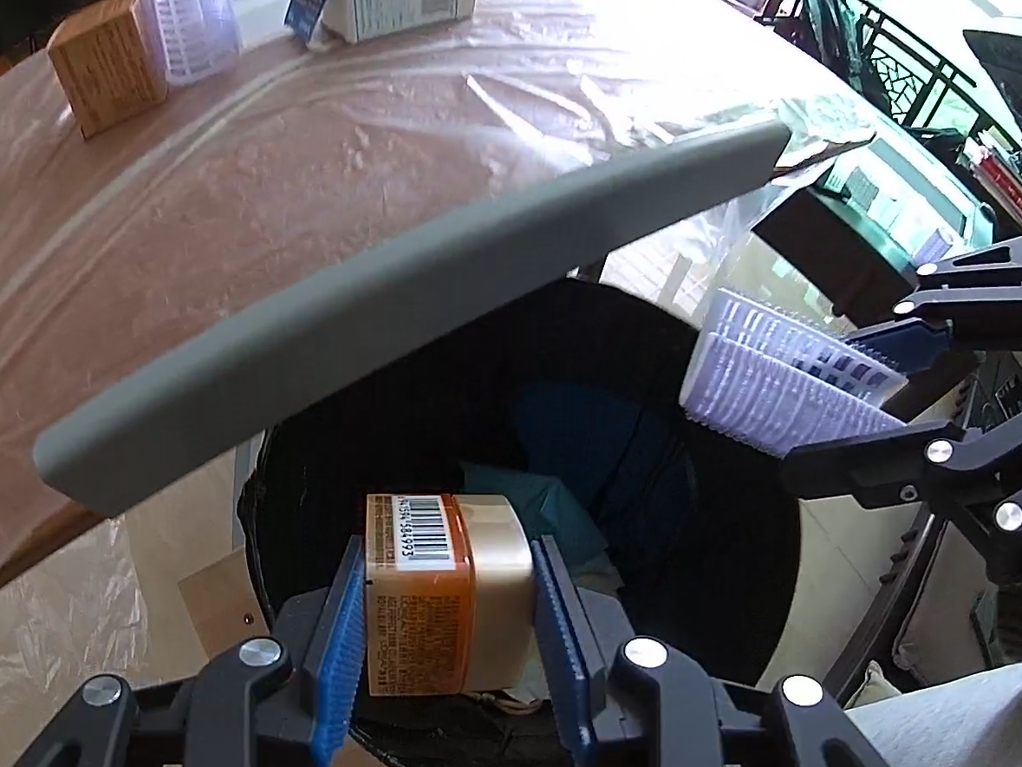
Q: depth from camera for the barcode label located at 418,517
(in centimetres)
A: 12.0
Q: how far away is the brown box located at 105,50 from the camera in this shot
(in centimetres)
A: 15.6
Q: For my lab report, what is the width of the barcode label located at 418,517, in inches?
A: 0.5
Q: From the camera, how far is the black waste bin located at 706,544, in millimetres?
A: 259
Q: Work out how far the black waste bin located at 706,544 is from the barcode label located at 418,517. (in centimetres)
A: 20.6
